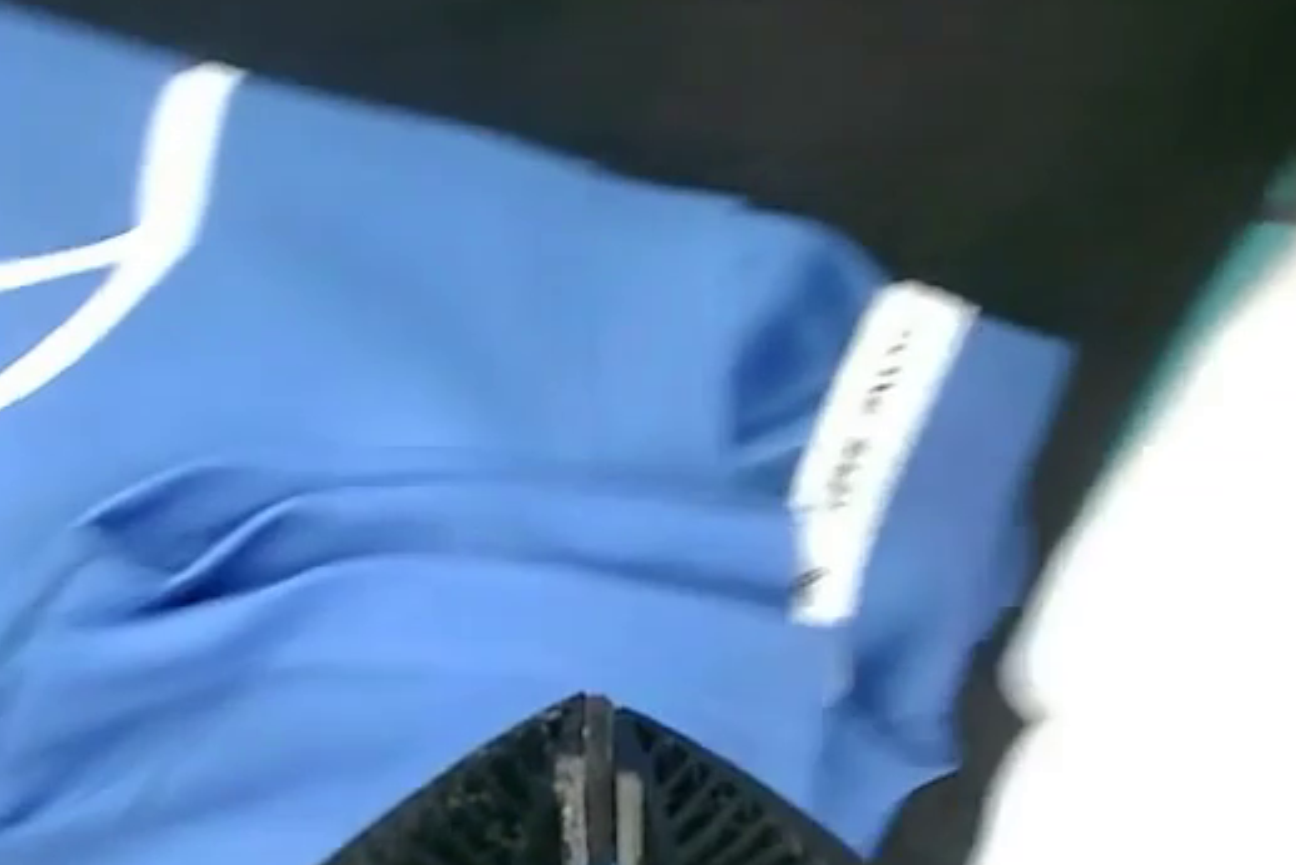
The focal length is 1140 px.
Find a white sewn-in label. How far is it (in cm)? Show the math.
Pixel: (876, 455)
Opposite edges: (794, 618), (930, 286)
Size in the image = sqrt((930 - 794)^2 + (618 - 286)^2) = 359 px
Physical size: about 5.1 cm
Depth = focal length * physical size / size in the image = 1140 * 5.1 / 359 = 16.2 cm
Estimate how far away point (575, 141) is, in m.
0.159
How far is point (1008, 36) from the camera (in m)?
0.156
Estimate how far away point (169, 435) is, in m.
0.163
